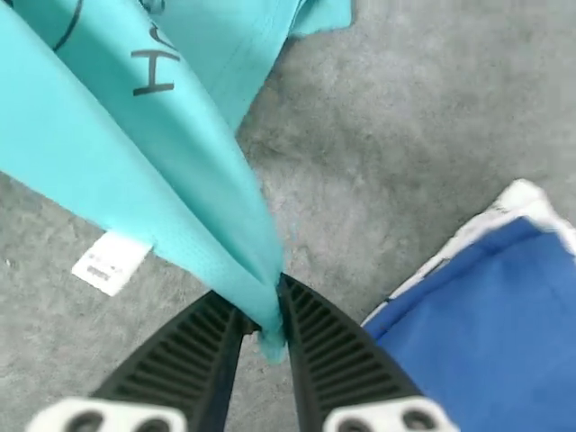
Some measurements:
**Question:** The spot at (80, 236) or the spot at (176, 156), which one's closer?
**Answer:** the spot at (176, 156)

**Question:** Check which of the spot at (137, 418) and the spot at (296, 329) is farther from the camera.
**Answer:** the spot at (296, 329)

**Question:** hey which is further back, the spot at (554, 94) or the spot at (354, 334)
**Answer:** the spot at (554, 94)

